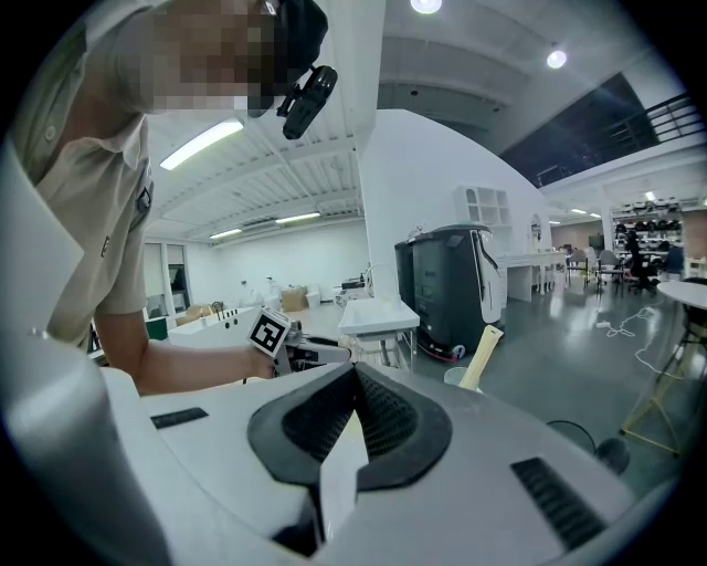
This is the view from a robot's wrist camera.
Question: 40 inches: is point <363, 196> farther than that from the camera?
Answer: Yes

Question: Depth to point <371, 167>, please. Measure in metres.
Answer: About 1.529 metres

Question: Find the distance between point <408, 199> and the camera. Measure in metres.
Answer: About 2.363 metres

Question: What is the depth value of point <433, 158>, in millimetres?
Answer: About 2258 millimetres

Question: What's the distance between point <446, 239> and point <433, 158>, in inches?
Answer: About 85.1 inches

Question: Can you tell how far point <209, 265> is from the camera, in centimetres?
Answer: About 476.0 centimetres

